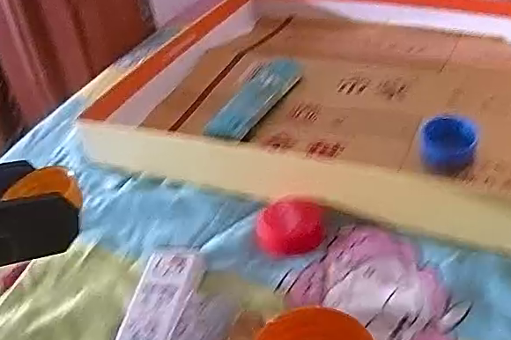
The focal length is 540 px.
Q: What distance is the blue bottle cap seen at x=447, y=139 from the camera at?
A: 28.7 centimetres.
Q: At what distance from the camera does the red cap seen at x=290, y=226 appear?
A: 24.6 centimetres.
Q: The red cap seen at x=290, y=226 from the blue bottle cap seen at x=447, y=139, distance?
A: 10.4 centimetres.
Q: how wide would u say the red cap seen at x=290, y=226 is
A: 3.2 centimetres.
